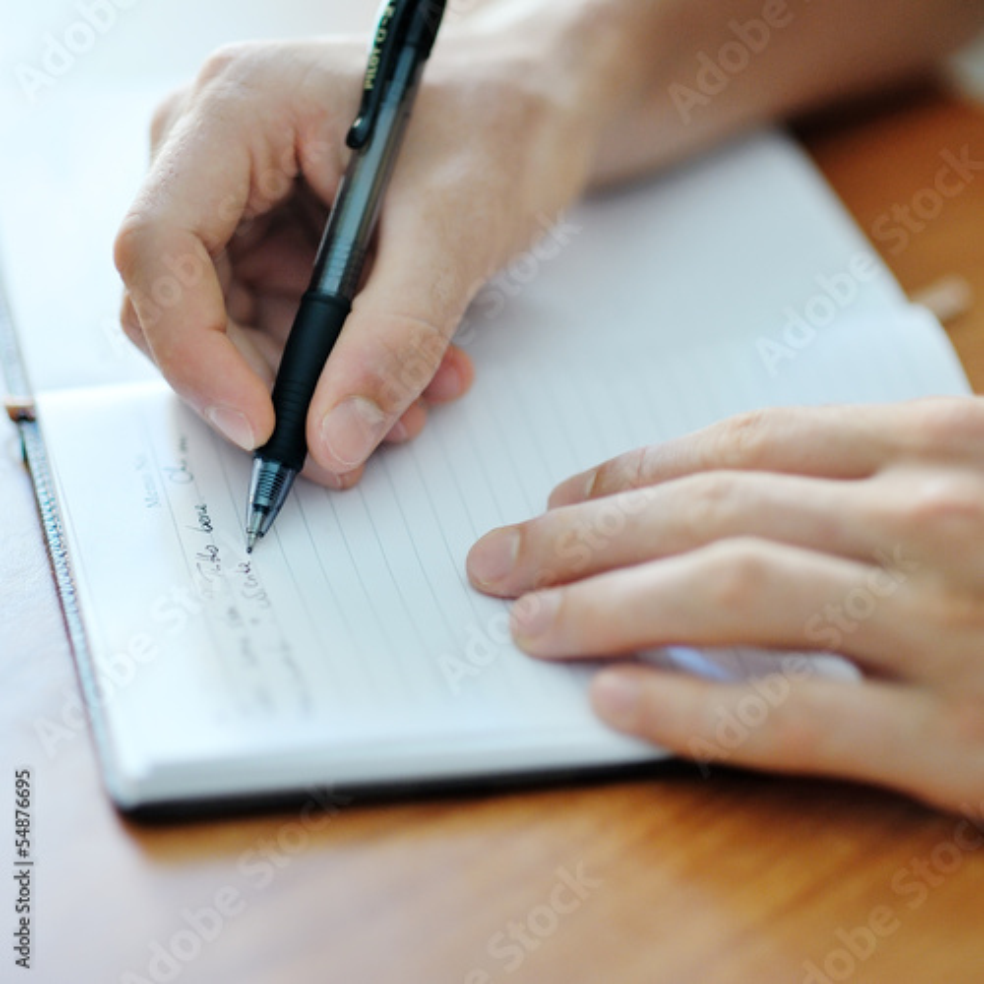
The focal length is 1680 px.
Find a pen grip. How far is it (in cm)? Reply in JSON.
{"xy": [304, 374], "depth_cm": 34.8}
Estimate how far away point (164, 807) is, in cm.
30.4
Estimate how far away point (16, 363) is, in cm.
38.3
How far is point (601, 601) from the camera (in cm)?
32.2
